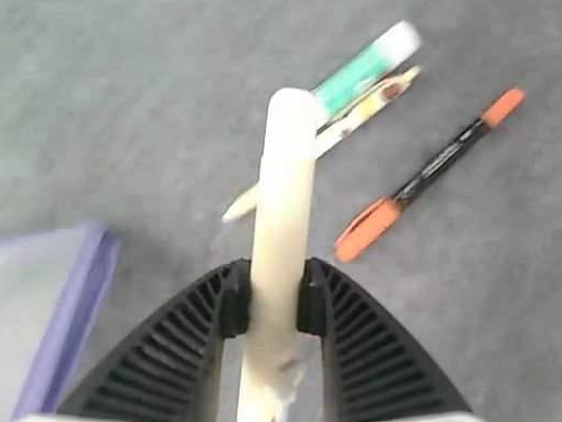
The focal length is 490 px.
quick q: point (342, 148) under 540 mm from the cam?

Yes.

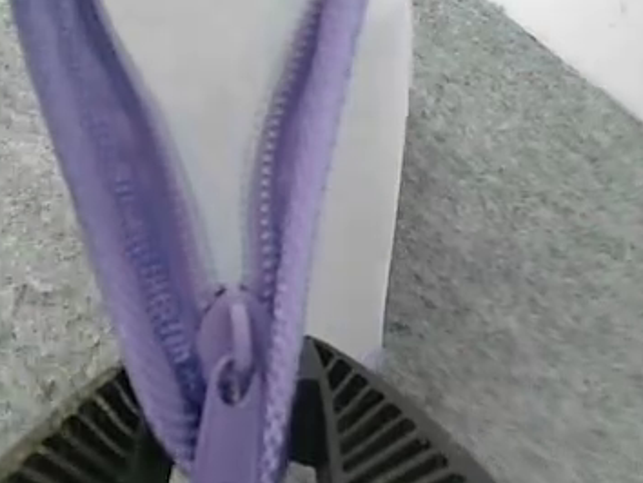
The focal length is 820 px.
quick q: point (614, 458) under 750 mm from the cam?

Yes.

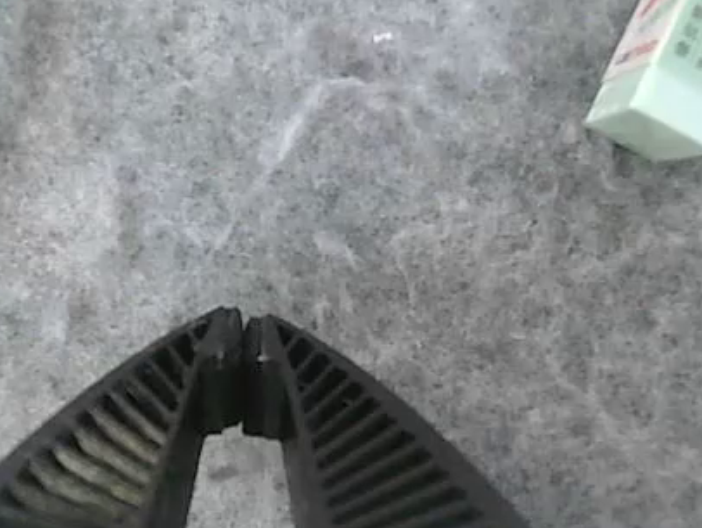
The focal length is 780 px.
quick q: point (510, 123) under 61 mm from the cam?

No.

